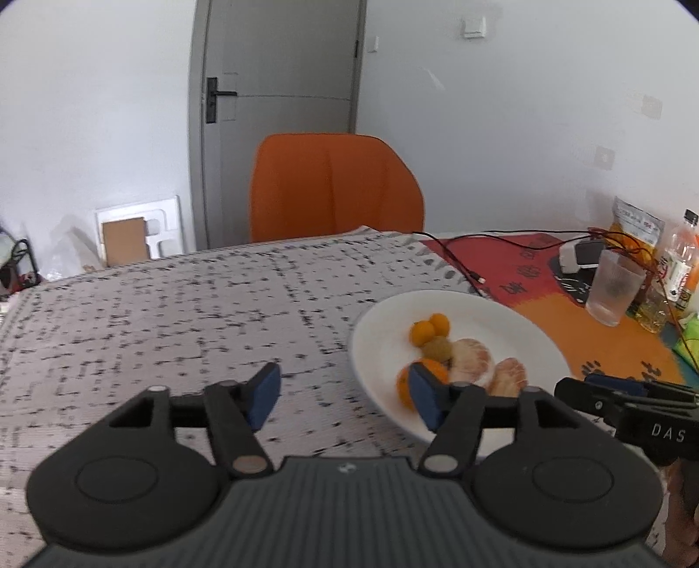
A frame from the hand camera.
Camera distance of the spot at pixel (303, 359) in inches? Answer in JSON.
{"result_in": 11.5}
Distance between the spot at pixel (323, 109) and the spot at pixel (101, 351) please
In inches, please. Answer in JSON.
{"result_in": 63.9}
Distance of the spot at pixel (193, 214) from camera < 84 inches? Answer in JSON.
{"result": true}
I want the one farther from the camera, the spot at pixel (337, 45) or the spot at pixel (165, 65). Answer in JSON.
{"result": "spot at pixel (337, 45)"}
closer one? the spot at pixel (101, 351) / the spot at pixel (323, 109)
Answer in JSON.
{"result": "spot at pixel (101, 351)"}
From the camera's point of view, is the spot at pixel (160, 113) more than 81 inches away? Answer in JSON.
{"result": false}
